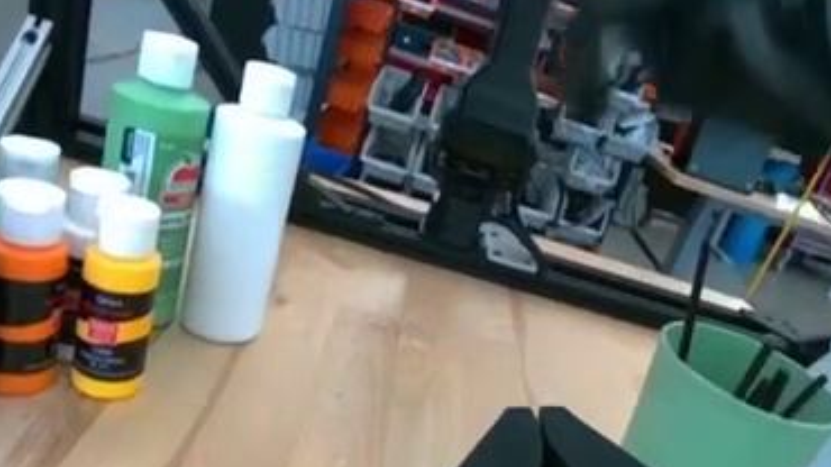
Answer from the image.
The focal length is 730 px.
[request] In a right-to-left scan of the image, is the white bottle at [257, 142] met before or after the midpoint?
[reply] after
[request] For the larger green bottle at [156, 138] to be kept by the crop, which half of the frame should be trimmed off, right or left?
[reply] right
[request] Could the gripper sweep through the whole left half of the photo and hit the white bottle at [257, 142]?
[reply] yes
